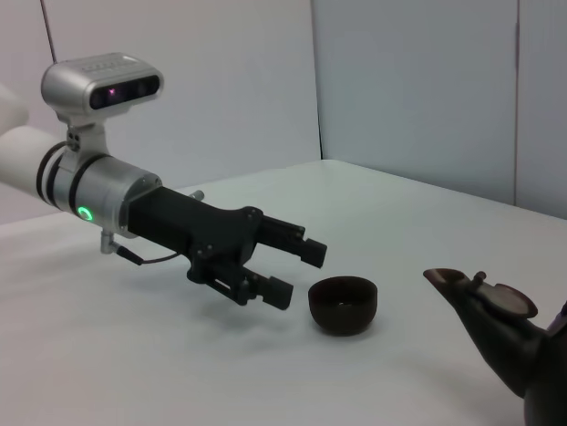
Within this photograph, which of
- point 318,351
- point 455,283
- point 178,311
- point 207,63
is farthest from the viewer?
point 207,63

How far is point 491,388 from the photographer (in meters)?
0.325

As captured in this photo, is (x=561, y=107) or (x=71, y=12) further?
(x=71, y=12)

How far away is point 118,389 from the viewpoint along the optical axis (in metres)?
0.359

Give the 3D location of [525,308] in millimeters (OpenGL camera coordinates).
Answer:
(108, -43, -246)

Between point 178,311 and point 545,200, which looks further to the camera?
point 545,200

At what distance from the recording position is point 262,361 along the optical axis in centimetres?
37.3

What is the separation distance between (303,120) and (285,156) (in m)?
0.066

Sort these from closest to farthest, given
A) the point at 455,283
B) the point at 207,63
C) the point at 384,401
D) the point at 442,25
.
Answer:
the point at 455,283 < the point at 384,401 < the point at 442,25 < the point at 207,63

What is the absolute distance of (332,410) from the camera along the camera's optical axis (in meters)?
0.319

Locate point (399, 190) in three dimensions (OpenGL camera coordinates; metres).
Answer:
(0.157, 0.031, -0.744)

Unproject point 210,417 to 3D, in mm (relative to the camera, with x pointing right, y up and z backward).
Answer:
(-42, -119, -323)

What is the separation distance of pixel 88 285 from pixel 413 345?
0.311 metres

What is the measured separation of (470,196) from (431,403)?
42.4cm

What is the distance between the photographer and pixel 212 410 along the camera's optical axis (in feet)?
1.078

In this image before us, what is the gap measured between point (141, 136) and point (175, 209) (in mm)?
429

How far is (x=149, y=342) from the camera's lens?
0.413 m

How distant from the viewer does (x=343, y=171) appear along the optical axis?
870 millimetres

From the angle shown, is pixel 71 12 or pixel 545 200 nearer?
pixel 545 200

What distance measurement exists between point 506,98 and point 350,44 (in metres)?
0.280

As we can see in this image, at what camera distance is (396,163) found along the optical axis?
81.7 cm

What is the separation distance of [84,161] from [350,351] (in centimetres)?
24.0

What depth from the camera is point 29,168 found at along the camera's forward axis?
1.421ft
